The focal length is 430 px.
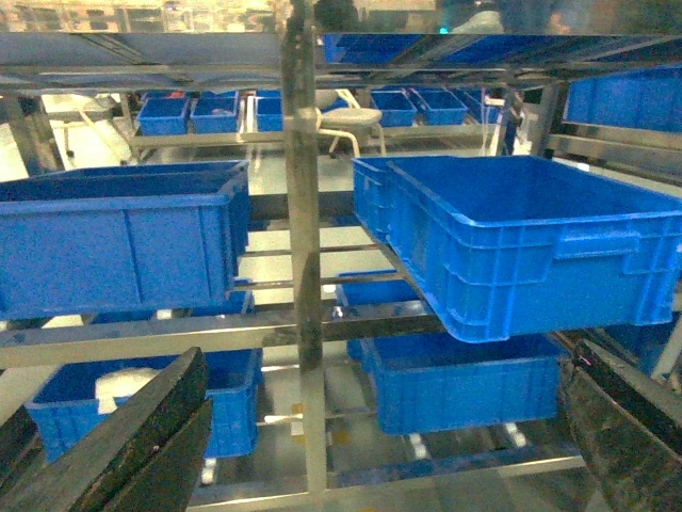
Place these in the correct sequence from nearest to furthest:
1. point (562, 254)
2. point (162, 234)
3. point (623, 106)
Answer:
1. point (562, 254)
2. point (162, 234)
3. point (623, 106)

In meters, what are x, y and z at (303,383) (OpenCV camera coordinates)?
(-0.076, 0.187, 0.690)

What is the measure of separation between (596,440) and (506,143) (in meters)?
1.32

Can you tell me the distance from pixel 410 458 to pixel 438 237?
592 millimetres

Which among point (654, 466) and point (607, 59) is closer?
point (654, 466)

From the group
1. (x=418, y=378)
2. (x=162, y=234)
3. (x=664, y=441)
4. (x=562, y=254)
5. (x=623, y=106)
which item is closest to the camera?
(x=664, y=441)

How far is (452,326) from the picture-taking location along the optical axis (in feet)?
1.87

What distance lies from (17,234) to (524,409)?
101.1 cm

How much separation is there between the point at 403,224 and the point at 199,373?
0.72 m

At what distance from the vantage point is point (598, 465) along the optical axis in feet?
0.30

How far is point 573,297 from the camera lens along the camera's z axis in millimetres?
547

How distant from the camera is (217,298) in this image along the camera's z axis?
65.0cm

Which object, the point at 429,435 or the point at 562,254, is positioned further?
the point at 429,435

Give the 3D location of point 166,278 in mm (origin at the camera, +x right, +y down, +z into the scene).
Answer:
(-270, 18, 632)

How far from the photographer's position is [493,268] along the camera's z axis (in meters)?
0.51

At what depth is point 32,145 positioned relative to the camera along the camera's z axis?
107.0 centimetres

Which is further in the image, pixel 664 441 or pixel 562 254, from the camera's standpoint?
pixel 562 254

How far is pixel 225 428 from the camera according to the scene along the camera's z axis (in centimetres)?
88.1

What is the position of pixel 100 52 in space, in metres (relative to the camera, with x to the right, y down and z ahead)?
(-0.325, -0.279, 0.556)

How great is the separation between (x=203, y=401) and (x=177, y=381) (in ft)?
0.05

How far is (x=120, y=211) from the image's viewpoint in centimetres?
58.1

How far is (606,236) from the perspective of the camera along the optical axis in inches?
19.75

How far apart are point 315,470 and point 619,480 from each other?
2.648 feet
